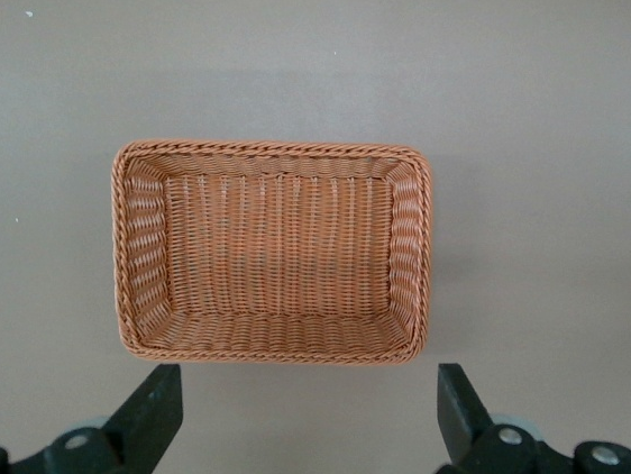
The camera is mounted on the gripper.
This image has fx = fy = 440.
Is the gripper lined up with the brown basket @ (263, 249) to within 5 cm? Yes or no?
no
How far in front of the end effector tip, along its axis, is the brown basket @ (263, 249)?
Close to 36.1 cm.
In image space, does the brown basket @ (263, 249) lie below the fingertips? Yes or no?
No.
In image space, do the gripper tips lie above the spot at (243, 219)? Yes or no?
No.
